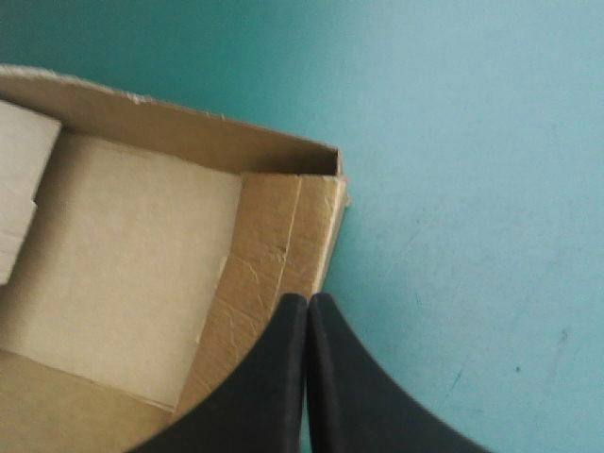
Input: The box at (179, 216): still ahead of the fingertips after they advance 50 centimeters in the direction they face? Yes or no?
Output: no
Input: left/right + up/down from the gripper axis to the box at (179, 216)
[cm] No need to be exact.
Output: 9 centimeters to the left and 6 centimeters down
